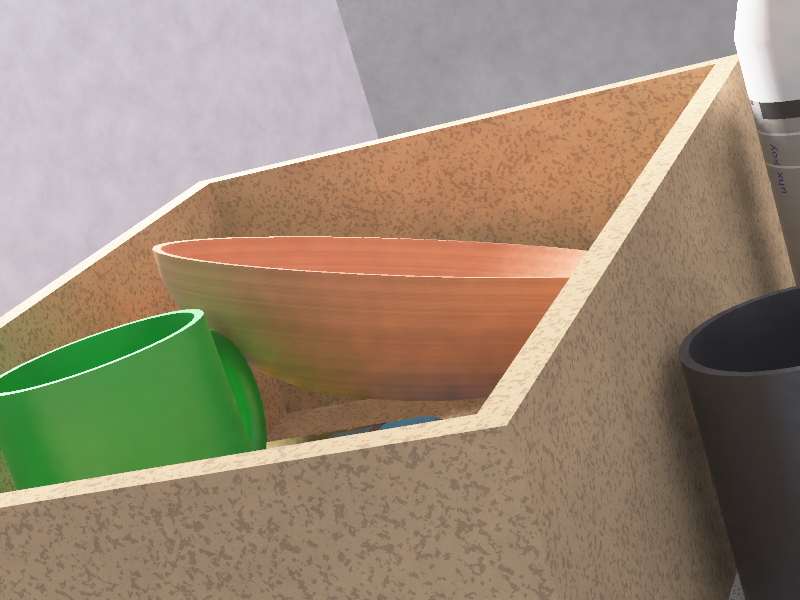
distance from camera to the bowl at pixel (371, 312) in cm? 57.8 cm
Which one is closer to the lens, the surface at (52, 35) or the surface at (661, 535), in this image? the surface at (661, 535)
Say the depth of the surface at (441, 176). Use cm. 77.4 cm
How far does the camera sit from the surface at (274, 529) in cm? 41.6 cm
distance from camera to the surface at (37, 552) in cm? 44.0 cm
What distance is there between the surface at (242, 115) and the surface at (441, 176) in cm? 327.3 cm
